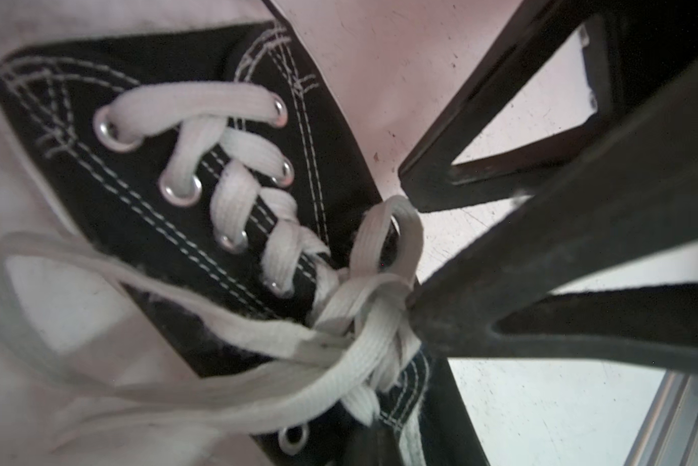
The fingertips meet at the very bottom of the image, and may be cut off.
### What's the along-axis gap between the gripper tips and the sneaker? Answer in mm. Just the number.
23

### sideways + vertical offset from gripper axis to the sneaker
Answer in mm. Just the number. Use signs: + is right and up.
(-45, 72)

